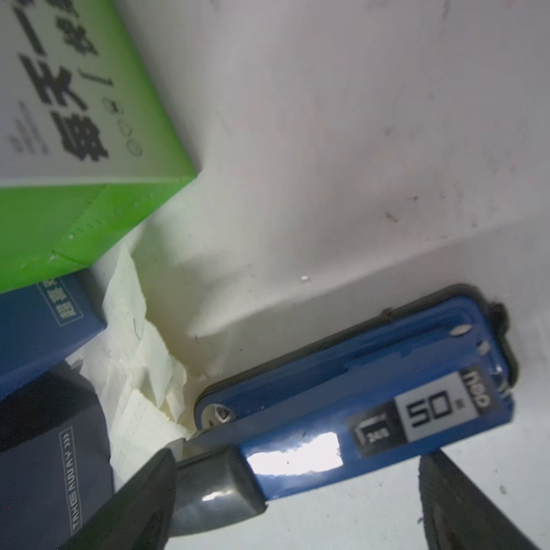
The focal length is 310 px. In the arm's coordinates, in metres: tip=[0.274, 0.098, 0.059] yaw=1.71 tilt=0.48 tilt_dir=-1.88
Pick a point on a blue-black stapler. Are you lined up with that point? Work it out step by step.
Blue-black stapler: at (342, 419)
Spot straight below the gripper: (289, 457)
Gap right in the image ≈ 0.014 m
Gap up in the image ≈ 0.013 m
Image right, in the arm's axes = (cos(yaw), sin(yaw)) = (cos(1.71), sin(1.71)) = (-0.139, 0.990)
Image up, in the arm's axes = (-sin(yaw), cos(yaw)) = (-0.990, -0.139)
Move = gap right * image right + gap up * image up = 0.014 * (-0.139, 0.990) + 0.013 * (-0.990, -0.139) = (-0.015, 0.012) m
New position = tip + move = (0.274, 0.098) + (-0.015, 0.012) = (0.259, 0.110) m
Length of the move = sqrt((-0.015)^2 + 0.012^2) = 0.019 m
Lined up (within 0.02 m)? 0.019 < 0.02, so yes
